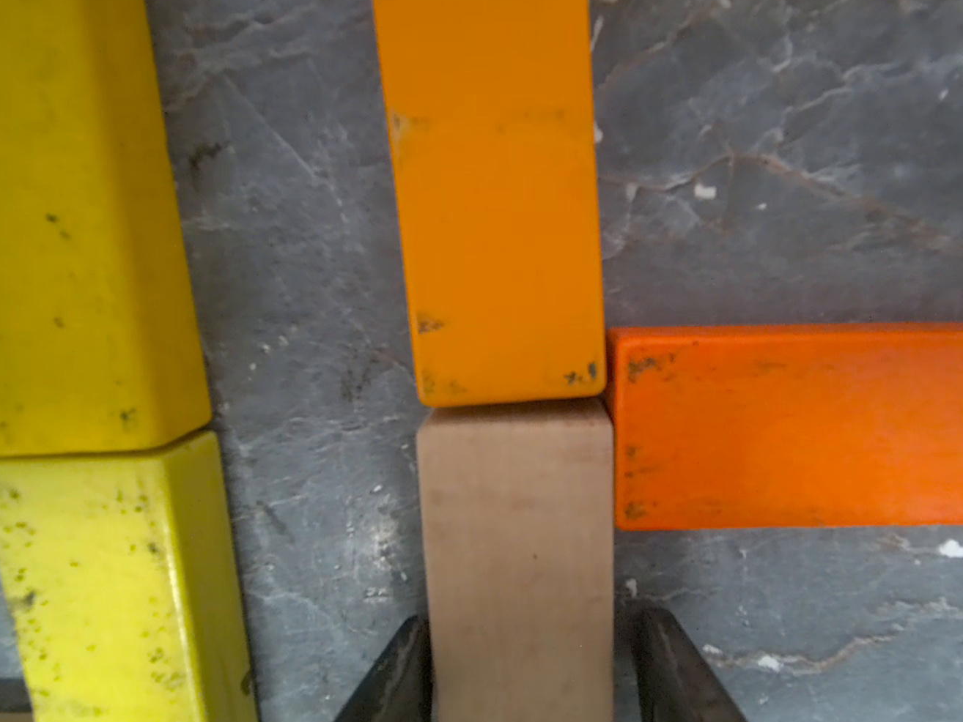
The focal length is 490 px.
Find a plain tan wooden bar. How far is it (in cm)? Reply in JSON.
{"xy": [519, 562], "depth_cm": 7.7}
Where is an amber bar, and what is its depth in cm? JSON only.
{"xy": [492, 181], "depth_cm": 6.7}
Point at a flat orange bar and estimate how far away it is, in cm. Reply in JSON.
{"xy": [912, 425], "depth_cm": 7.3}
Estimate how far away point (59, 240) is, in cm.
6.7
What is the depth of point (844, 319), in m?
0.085
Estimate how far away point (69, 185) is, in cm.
6.6
